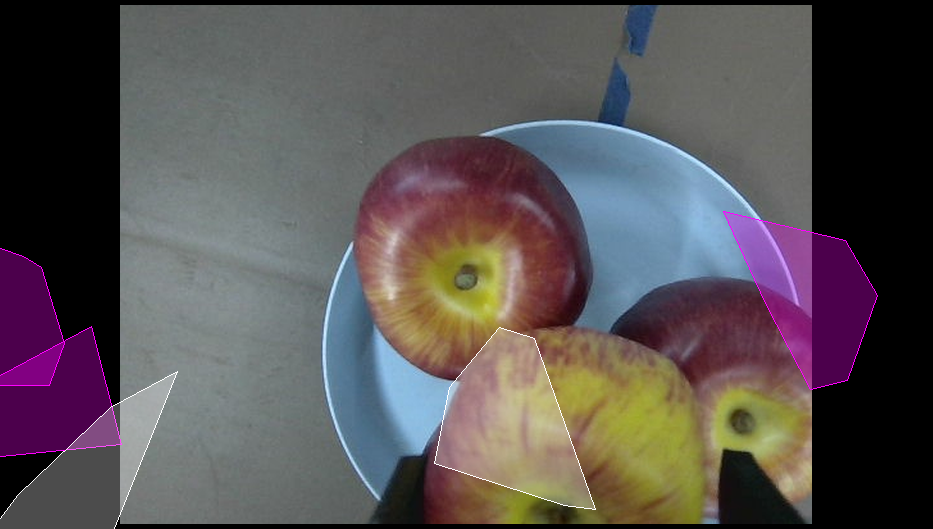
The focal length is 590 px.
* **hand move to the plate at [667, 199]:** Right: 41 millimeters, up: 77 millimeters and forward: 75 millimeters
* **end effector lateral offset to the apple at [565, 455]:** Left: 5 millimeters
